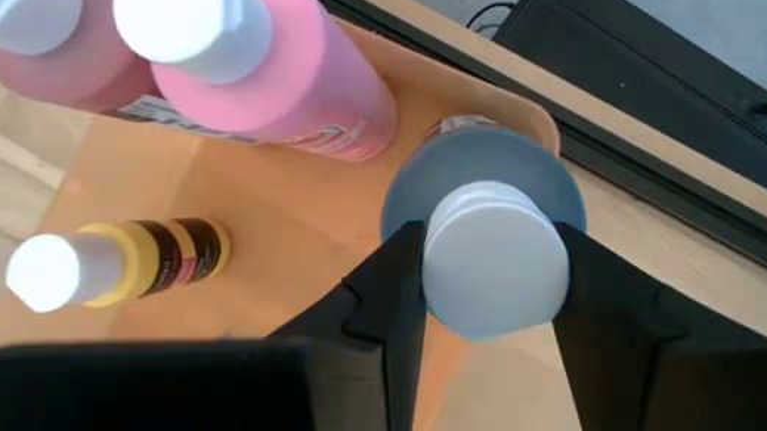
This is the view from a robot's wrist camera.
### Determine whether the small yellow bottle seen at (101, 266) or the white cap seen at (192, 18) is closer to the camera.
the white cap

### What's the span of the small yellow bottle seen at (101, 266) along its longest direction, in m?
0.099 m

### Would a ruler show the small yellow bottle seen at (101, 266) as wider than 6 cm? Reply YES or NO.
NO

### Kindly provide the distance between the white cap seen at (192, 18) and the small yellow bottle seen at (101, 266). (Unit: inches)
4.8 in

